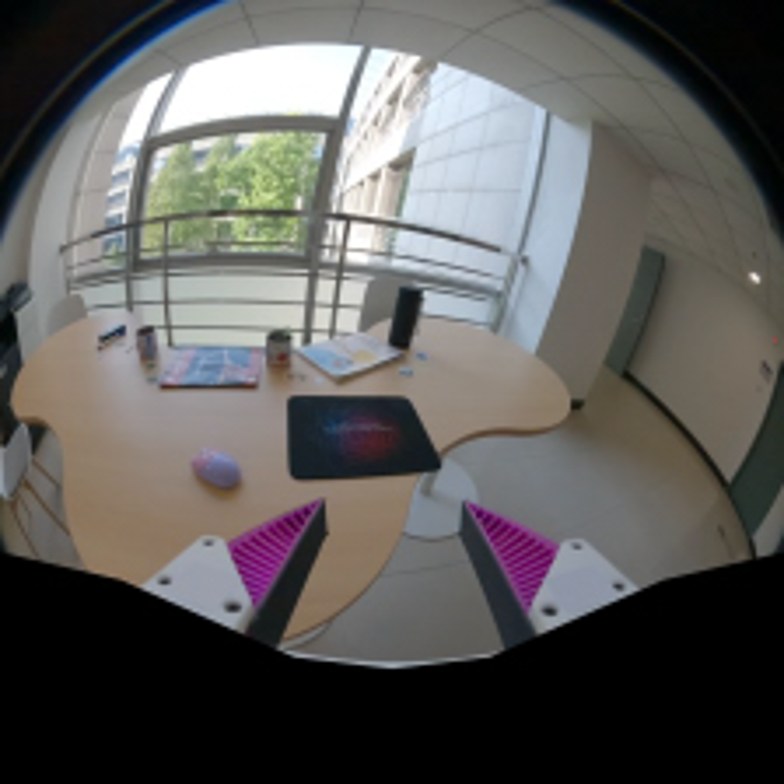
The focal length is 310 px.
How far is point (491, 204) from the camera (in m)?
2.43
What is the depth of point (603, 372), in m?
3.75
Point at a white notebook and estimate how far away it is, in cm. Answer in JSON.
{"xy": [351, 355], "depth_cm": 90.5}
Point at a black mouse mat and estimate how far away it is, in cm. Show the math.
Location: (362, 435)
Edge pixels: (288, 437), (428, 437)
Size in the image = 428 - 288 = 140 px
Physical size ~ 29.5 cm
Distance from the camera = focal length * physical size / size in the image = 310 * 29.5 / 140 = 65.3 cm
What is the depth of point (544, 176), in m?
1.77
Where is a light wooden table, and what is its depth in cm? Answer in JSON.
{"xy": [141, 449], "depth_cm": 43.9}
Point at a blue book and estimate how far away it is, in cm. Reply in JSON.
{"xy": [208, 365], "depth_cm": 72.2}
